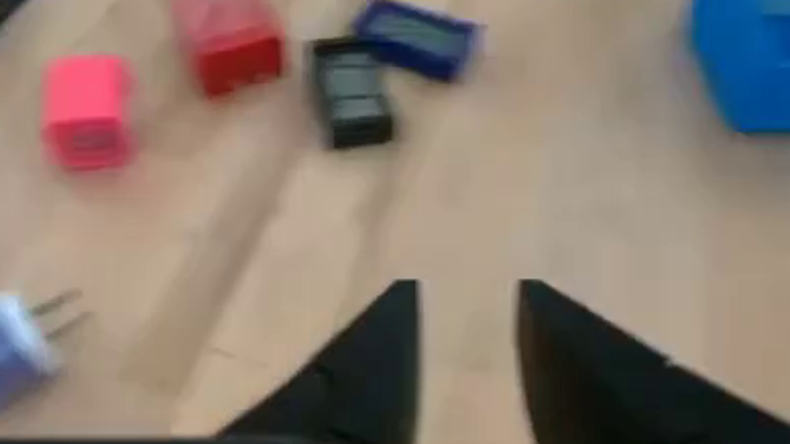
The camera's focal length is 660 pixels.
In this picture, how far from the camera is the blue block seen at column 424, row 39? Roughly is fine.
The depth is 14 in.
